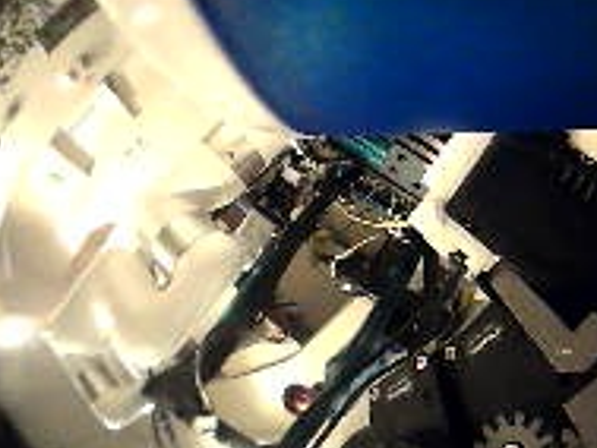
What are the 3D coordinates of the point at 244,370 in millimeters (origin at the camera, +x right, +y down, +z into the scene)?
(-951, 2298, 3633)

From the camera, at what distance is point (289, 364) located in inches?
149.00

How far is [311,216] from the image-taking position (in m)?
0.35

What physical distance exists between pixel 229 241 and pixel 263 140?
0.14 meters

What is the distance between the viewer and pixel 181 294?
0.849ft

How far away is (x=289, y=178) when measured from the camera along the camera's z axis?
0.52m

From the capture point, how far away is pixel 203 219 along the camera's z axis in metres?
0.29

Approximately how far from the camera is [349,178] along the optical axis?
403mm

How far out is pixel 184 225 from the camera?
0.891 ft

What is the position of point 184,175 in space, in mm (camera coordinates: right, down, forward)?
(-144, -54, 295)

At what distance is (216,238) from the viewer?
0.920 ft

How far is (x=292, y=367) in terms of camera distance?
3688 millimetres

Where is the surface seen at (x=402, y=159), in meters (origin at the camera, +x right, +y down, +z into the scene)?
(0.155, -0.096, 0.330)
